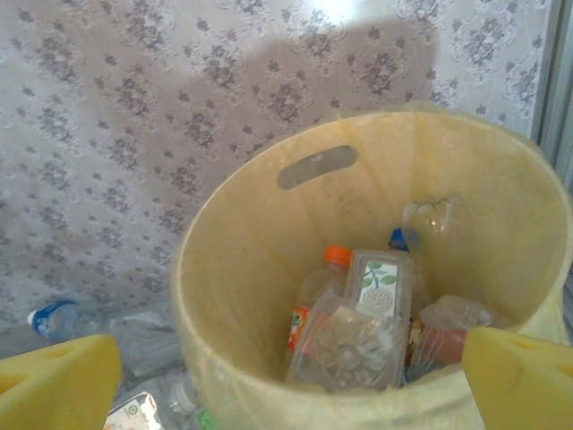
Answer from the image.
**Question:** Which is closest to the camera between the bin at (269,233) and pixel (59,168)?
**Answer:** the bin at (269,233)

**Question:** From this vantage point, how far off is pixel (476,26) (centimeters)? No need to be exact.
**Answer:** 37cm

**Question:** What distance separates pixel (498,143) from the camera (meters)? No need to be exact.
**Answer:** 0.25m

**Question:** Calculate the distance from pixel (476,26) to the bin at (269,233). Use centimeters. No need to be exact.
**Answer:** 32cm

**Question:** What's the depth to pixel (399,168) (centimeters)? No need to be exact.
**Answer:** 35cm

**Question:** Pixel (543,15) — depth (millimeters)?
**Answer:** 367mm

